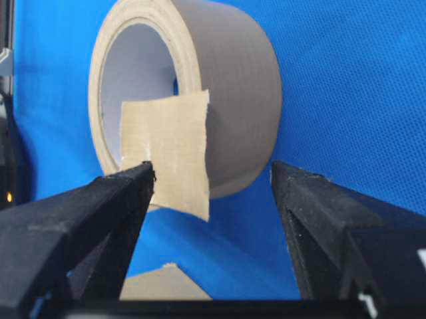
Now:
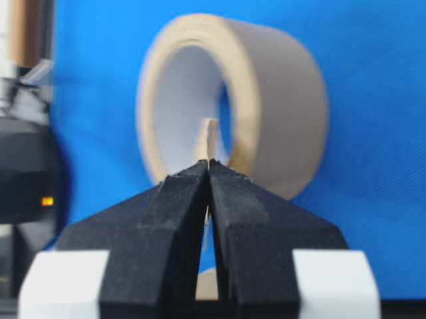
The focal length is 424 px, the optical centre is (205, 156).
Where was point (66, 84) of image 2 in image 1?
[26, 73]
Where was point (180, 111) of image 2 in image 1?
[130, 96]
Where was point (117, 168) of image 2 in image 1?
[77, 160]
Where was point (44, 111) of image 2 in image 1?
[5, 102]
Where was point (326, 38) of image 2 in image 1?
[278, 14]
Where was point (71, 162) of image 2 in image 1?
[32, 155]
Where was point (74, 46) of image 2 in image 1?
[32, 33]
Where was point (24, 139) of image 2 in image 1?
out of view
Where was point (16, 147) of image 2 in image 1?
out of view
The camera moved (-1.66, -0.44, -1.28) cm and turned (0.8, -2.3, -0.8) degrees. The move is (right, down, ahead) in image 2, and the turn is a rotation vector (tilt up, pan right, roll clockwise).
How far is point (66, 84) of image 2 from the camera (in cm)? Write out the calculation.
Same point in image 1: (26, 73)
Lens distortion: small
Corrected for the turn = (26, 73) rotated by (-0.8, 2.3, 0.8) degrees = (47, 78)
Parallax in x = 47 - 66 = -19 px
Pixels from centre = 47 - 205 = -158 px
Depth = (focal length * move right - pixels from centre * move ahead) / parallax = (424 * (-1.66) - (-158) * (-1.28)) / (-19) = (-703.84 - 202.24) / (-19) = -906.08 / (-19) = 47.7 cm
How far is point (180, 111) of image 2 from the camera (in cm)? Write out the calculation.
Same point in image 1: (130, 96)
Lens distortion: small
Corrected for the turn = (130, 96) rotated by (-0.8, 2.3, 0.8) degrees = (148, 101)
Parallax in x = 148 - 180 = -32 px
Pixels from centre = 148 - 205 = -57 px
Depth = (focal length * move right - pixels from centre * move ahead) / parallax = (424 * (-1.66) - (-57) * (-1.28)) / (-32) = (-703.84 - 72.96) / (-32) = -776.8 / (-32) = 24.3 cm
